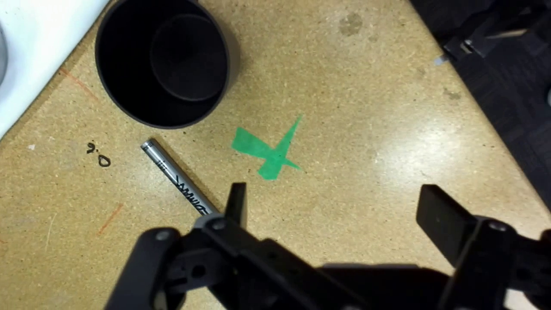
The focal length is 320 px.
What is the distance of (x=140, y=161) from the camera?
32.4 cm

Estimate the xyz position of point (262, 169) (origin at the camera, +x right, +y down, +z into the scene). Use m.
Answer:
(-0.014, 0.013, 0.327)

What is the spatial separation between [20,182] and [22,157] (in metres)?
0.030

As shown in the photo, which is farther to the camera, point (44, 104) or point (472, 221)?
point (44, 104)

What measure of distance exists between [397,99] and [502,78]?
962mm

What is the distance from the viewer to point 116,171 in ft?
1.076

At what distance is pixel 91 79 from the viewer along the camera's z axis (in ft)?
0.975

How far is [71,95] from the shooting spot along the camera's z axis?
0.992 feet

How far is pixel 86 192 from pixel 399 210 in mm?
336

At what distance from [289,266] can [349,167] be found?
0.820ft

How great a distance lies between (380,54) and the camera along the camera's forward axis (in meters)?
0.288

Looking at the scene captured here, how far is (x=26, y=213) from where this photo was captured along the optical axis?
1.131ft

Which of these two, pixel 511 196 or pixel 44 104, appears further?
pixel 511 196

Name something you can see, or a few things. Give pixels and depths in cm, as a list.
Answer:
- cup (189, 56): 28.8 cm

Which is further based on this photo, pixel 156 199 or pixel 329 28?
pixel 156 199

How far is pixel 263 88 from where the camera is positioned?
0.981 feet

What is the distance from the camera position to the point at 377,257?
36.1cm

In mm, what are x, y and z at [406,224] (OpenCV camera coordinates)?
(143, 75, 346)
